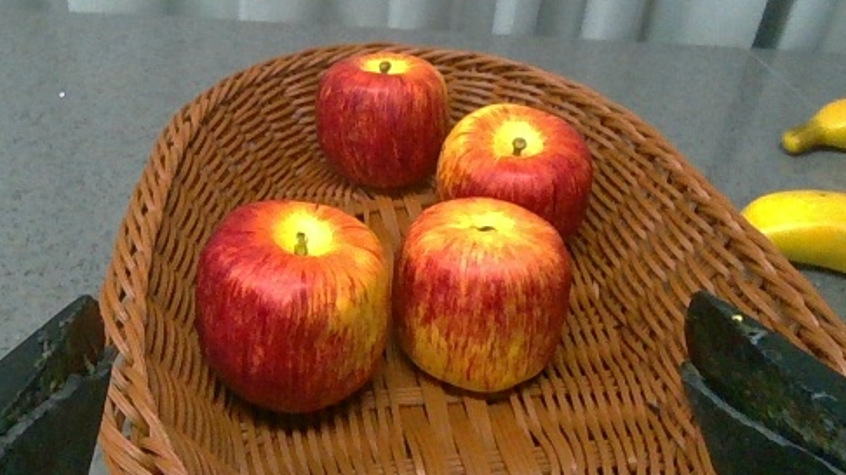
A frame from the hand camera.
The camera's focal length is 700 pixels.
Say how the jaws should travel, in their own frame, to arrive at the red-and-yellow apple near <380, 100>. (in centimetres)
Move the gripper 2.1 centimetres to the right, 7.6 centimetres down and 23.1 centimetres forward.
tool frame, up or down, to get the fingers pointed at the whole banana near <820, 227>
To aim directly at the whole banana near <820, 227>, the end effector must shift, in its own frame, down.
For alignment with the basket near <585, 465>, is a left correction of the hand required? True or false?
false
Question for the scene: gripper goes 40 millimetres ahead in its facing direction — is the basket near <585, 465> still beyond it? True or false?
true
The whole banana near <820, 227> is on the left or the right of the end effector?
I'm going with right.
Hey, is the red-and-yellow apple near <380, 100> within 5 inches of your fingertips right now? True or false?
false
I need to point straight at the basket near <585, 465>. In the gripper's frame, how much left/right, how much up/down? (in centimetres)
To line the gripper up with the basket near <585, 465> in its own frame, it should move 8.2 centimetres to the right and 13.9 centimetres down.
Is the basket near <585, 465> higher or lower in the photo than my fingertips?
The basket near <585, 465> is lower in the photo.
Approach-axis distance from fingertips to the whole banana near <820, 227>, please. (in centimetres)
20.1 centimetres along the approach axis.
